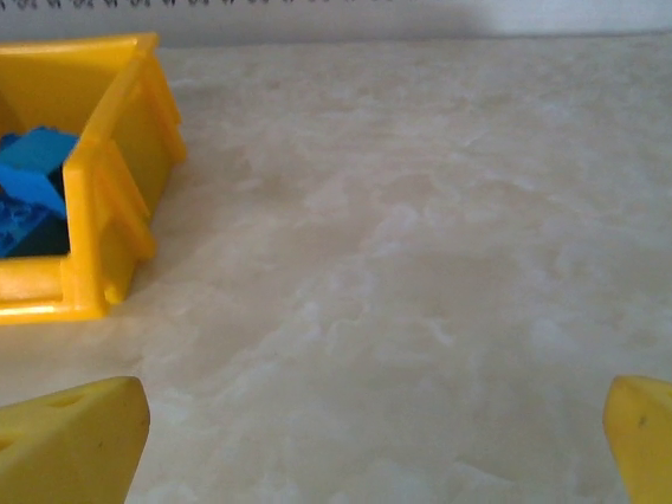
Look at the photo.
| fingertip distance (the yellow-orange bin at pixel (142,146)) | 23.9 centimetres |
